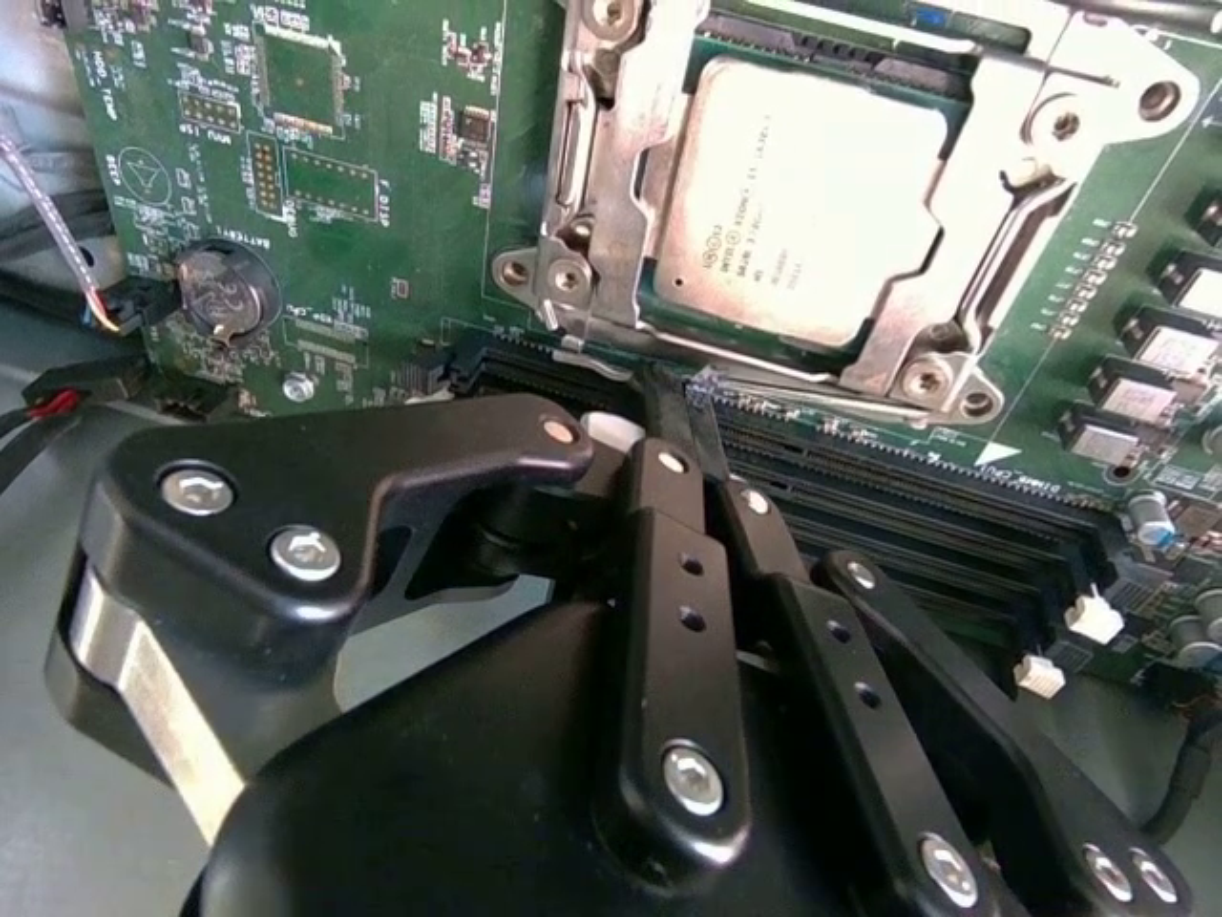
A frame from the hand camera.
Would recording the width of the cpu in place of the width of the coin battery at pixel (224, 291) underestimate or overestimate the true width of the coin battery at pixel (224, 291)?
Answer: overestimate
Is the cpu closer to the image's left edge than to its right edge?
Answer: no
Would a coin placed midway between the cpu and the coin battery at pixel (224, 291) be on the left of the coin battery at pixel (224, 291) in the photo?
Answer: no
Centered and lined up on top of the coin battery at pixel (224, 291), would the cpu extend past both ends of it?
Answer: yes
